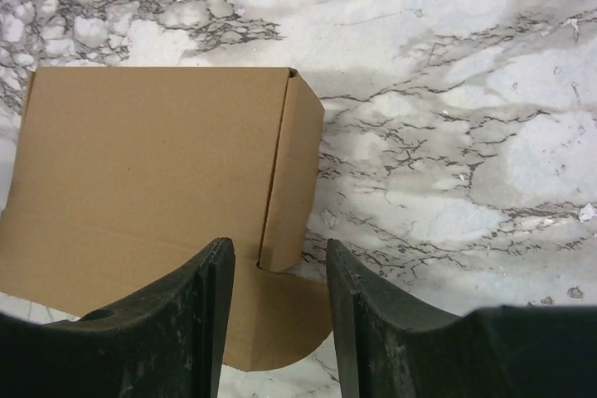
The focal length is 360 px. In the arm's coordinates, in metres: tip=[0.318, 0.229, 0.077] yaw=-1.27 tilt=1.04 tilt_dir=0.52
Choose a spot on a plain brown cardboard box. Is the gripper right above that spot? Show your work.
Plain brown cardboard box: at (168, 152)
Spot straight below the gripper: (319, 246)
Gap right in the picture ≈ -0.062 m
Gap up in the picture ≈ 0.047 m
Picture right, in the arm's axes = (cos(yaw), sin(yaw)) = (cos(-1.27), sin(-1.27)) = (0.296, -0.955)
Picture up, in the arm's axes = (-sin(yaw), cos(yaw)) = (0.955, 0.296)
Move = gap right · picture right + gap up · picture up = -0.062 · (0.296, -0.955) + 0.047 · (0.955, 0.296) = (0.027, 0.073) m
New position = tip + move = (0.318, 0.229) + (0.027, 0.073) = (0.345, 0.302) m
Distance to move = √(0.027² + 0.073²) = 0.078 m
Lined up (within 0.02 m)? 0.078 ≥ 0.02, so no
